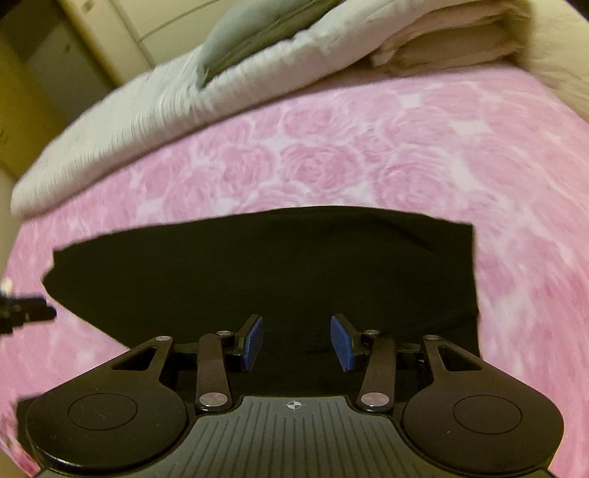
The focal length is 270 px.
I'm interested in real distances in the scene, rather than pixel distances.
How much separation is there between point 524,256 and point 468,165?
15.2 centimetres

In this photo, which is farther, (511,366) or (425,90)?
(425,90)

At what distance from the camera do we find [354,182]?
351 millimetres

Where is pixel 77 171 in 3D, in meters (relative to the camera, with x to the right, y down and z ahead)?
(-0.600, -0.229, 0.561)

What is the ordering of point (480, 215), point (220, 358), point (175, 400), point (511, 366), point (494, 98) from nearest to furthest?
point (175, 400) < point (220, 358) < point (511, 366) < point (480, 215) < point (494, 98)

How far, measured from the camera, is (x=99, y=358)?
1.071ft

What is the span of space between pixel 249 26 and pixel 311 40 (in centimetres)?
15.1

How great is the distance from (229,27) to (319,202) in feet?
1.570

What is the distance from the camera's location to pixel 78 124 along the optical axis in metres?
0.788

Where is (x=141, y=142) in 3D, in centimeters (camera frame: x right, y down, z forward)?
(-35.8, -26.5, 53.7)

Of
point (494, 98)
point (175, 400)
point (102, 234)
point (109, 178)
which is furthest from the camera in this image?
point (109, 178)

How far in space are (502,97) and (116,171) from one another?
912 mm

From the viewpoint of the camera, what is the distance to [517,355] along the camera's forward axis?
0.181m

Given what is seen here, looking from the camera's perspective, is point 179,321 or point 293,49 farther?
point 293,49

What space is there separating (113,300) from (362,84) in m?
0.614

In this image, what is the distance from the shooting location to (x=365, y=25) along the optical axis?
36.0 centimetres

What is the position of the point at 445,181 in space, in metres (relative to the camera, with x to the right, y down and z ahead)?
(0.199, -0.095, 0.309)

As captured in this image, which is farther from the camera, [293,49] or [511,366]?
[293,49]

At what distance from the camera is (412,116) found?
38.5 centimetres

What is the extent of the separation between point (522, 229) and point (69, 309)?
0.751m

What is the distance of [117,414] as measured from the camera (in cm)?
4.4

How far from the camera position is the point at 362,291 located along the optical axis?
274 millimetres

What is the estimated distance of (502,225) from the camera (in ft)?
0.832
